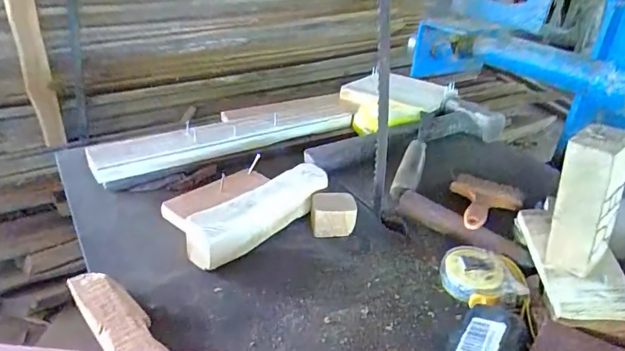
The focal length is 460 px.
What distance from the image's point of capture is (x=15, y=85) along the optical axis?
4.689ft

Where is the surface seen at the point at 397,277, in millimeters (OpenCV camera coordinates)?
(88, 106, 473)

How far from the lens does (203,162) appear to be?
0.621 m

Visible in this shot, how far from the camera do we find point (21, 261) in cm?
131.0

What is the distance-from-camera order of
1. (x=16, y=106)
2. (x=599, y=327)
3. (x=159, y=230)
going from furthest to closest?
(x=16, y=106), (x=159, y=230), (x=599, y=327)

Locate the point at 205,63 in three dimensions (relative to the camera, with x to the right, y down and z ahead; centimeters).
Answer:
(-35.5, -37.3, 151.6)

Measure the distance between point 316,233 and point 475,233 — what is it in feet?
0.566

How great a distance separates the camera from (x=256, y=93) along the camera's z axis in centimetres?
172.4

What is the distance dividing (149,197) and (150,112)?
3.581ft

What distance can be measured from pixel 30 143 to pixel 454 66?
1408 millimetres

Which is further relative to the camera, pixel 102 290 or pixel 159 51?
pixel 159 51

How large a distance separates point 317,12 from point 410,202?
1.045 m

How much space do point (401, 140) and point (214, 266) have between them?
0.376 metres

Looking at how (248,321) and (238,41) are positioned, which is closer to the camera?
(248,321)

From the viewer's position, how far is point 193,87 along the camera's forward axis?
156.3 centimetres

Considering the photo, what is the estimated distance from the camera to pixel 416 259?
1.637ft

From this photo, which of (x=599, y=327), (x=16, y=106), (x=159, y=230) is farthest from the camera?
(x=16, y=106)

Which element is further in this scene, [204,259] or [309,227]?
[309,227]

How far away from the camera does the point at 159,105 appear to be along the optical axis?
1.581 meters

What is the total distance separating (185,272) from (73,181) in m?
0.246

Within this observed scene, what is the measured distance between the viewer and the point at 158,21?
58.11 inches

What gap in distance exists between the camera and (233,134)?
0.647m

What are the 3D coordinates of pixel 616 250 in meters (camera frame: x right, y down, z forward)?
(0.338, 0.083, 0.508)
